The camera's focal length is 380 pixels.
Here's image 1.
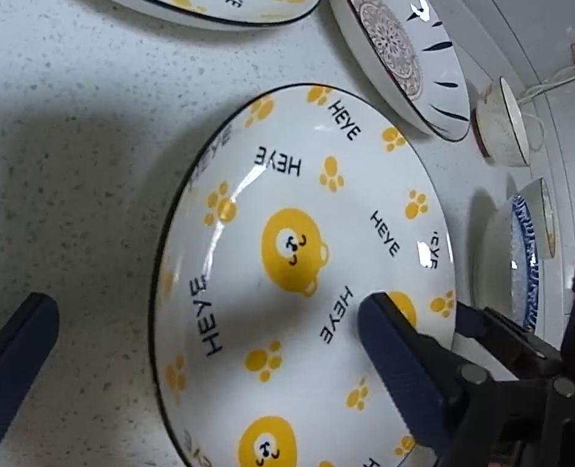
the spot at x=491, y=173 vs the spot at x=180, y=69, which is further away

spot at x=491, y=173

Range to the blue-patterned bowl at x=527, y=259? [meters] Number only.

0.394

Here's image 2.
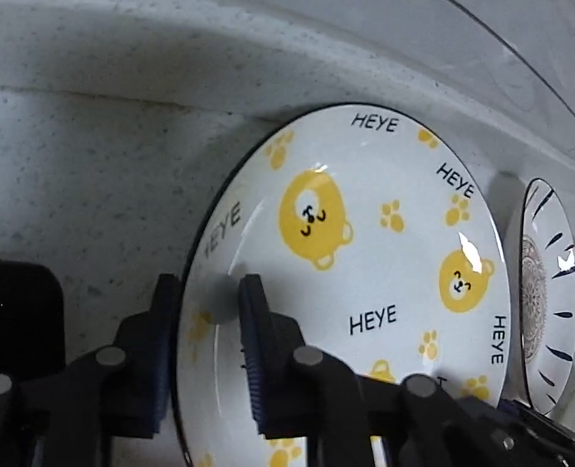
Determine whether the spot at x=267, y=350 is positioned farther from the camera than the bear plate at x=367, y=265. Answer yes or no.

no

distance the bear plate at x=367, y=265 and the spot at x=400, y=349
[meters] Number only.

0.051

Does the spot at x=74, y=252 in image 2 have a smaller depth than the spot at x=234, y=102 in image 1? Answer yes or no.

yes

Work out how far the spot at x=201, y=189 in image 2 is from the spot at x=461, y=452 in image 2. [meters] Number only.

0.120

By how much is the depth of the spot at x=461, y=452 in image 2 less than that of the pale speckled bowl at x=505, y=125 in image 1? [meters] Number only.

0.311

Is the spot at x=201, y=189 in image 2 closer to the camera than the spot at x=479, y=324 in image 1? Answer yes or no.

yes

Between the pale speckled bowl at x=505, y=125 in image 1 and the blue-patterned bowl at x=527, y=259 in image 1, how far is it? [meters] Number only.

0.160

